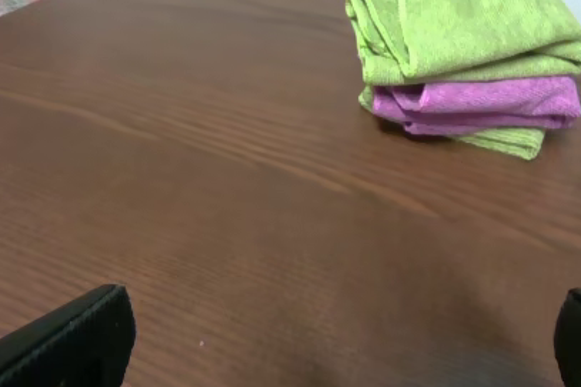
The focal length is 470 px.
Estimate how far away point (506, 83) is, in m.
0.325
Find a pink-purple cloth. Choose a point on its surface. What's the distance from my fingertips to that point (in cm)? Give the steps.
Where the fingertips would meet: at (335, 310), depth: about 9.5 cm
Pink-purple cloth: at (446, 107), depth: about 32.2 cm
Forward = object depth - fingertip depth = 32.2 - 9.5 = 22.7 cm
Right of the fingertips: about 7.4 cm
Down from the fingertips: about -6.1 cm
Straight-line distance = sqrt(forward^2 + right^2 + down^2) = sqrt(22.7^2 + 7.4^2 + (-6.1)^2) = 24.6 cm
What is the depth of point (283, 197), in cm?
32.6
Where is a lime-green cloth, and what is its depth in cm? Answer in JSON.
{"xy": [516, 140], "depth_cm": 36.0}
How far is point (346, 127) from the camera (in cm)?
39.2
